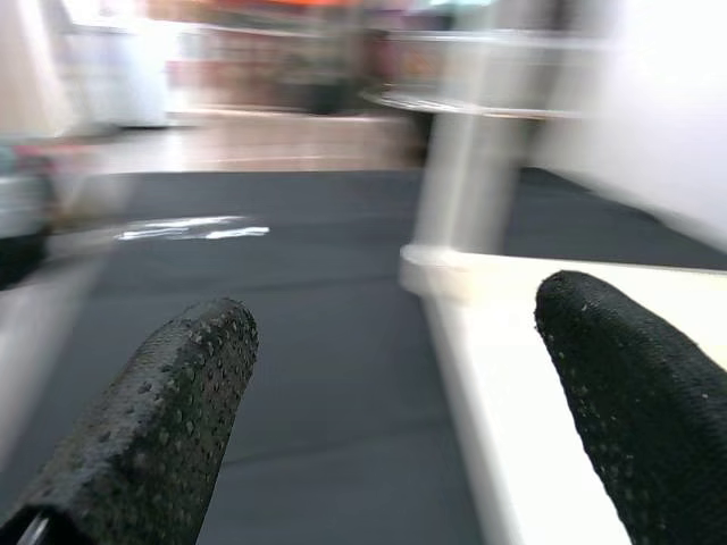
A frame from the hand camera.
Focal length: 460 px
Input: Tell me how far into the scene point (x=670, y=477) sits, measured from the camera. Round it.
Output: The camera is 6 cm from point (x=670, y=477).
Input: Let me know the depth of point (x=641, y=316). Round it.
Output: It's about 8 cm away.
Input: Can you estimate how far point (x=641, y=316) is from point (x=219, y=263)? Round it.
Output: Close to 44 cm.
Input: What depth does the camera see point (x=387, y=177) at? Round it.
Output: Roughly 80 cm from the viewpoint.
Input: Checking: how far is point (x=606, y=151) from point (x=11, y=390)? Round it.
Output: Best guess: 89 cm.
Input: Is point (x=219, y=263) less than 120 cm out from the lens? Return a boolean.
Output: True
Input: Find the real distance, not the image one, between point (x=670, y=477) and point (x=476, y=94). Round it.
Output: I get 37 cm.
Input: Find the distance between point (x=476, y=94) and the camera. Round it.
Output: It's about 38 cm away.
